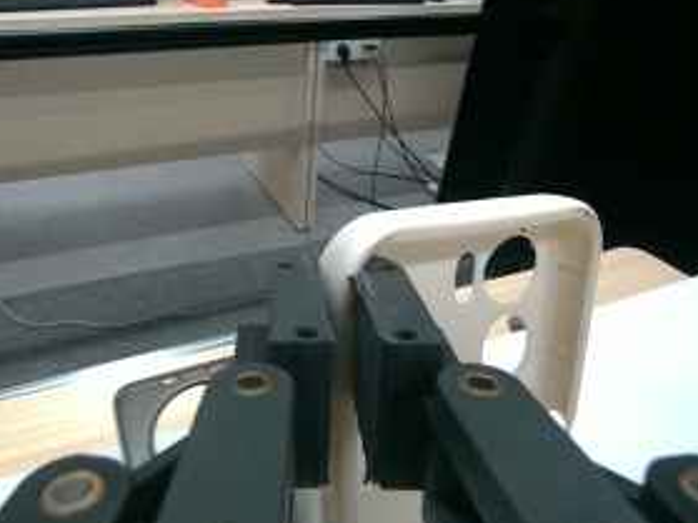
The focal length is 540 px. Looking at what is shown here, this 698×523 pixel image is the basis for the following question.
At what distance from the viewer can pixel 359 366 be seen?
0.318ft

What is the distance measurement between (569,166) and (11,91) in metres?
1.471

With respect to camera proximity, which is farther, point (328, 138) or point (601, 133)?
point (328, 138)

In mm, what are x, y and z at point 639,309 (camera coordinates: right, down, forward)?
(295, 49, 591)

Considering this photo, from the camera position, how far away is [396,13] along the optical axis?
119.0 cm

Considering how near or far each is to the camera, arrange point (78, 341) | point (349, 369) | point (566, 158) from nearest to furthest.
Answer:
point (349, 369) < point (78, 341) < point (566, 158)

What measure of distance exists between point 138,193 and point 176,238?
1.314 feet

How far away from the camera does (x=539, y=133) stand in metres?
1.472

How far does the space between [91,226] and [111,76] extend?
0.682 m

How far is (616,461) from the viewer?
1.404ft

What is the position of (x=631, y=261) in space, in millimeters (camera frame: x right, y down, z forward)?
(343, 0, 706)

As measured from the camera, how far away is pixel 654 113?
50.21 inches

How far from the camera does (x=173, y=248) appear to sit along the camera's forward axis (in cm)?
180.2

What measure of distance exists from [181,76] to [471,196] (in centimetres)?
92.1

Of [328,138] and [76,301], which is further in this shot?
[328,138]

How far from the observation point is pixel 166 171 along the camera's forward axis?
2.290 metres

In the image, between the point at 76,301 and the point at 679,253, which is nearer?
the point at 679,253

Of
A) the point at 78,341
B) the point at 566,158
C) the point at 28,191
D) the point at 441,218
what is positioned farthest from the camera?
the point at 28,191

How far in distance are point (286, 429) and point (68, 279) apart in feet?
5.836

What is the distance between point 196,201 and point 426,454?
2117 mm

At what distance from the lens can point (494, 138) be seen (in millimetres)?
1564

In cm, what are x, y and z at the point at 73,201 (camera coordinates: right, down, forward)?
(-107.9, -23.6, 201.8)

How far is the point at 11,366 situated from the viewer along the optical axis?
1.298m
